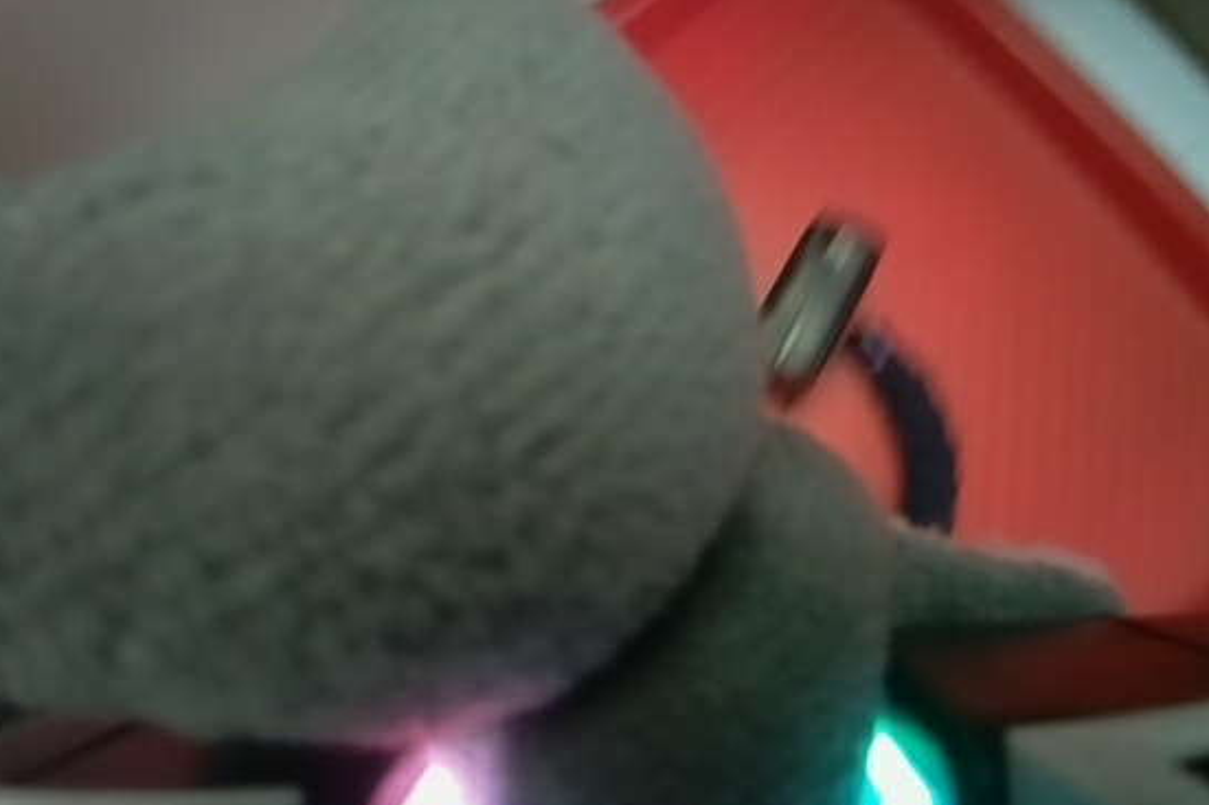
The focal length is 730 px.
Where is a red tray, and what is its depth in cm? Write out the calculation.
Position in the image: (1126, 327)
Endpoints: (897, 348), (1144, 144)
Apparent size = √((1144 − 897)² + (348 − 144)²) = 320 px
True size ≈ 10.4 cm
Depth = focal length × true size / apparent size = 730 × 10.4 / 320 = 23.7 cm
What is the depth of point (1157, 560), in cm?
23.0
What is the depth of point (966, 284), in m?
0.238
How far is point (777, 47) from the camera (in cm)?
24.5
